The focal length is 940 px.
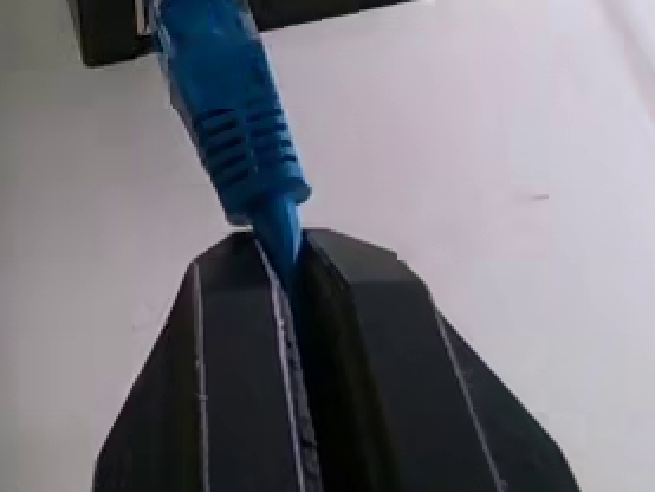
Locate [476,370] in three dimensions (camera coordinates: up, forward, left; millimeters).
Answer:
(-9, 74, -11)

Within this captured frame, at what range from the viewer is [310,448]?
0.067 meters

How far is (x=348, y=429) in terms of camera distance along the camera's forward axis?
0.225 feet

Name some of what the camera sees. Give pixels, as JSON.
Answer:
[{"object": "blue Ethernet cable", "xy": [225, 107]}]

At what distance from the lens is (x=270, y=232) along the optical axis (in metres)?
0.091

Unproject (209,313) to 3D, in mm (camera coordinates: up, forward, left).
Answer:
(-5, 76, 10)

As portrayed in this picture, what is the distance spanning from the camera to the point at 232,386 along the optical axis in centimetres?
6.8

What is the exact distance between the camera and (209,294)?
7.9 centimetres

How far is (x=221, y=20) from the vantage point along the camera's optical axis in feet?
0.356

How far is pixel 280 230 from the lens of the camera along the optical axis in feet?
0.299

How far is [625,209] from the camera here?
0.163 metres
